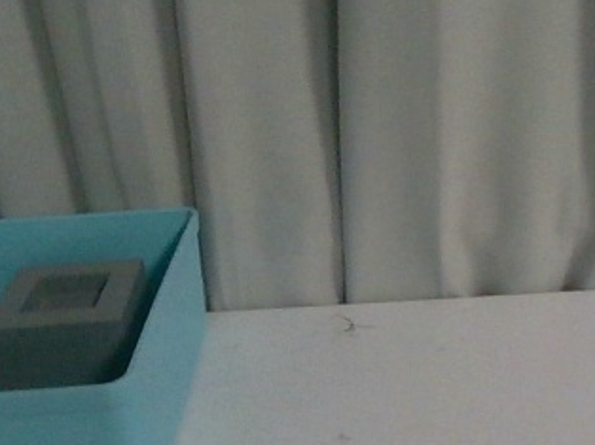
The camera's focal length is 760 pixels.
What's the z-distance of point <220, 188> from the camera? Give it in centimeters. Write numbers in words. Sixty-one centimetres.
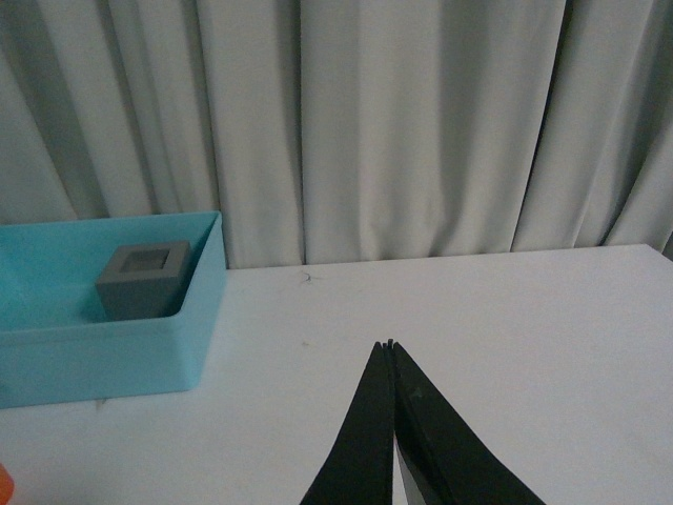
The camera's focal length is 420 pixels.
What's the z-distance of point <282, 418> from the camera? Give it in centimeters. Write numbers in words. Forty-one centimetres.
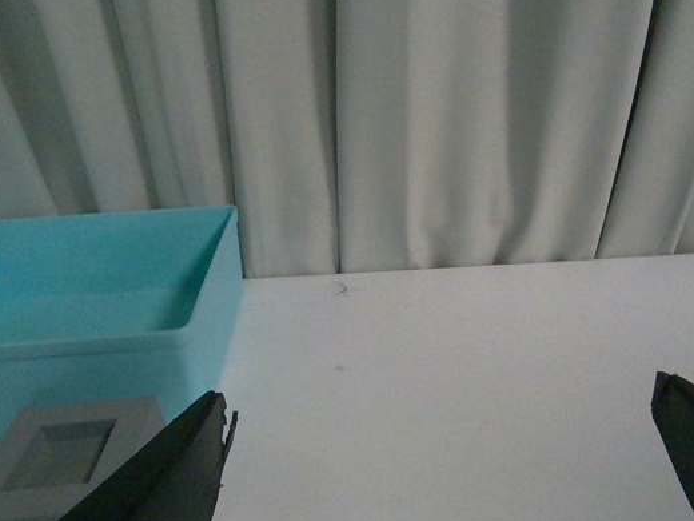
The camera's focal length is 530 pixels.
What's the z-distance of the square-recess cube at <62, 462> from the camera? Give it in centimeters. Write numbers in words. Thirty-five centimetres.
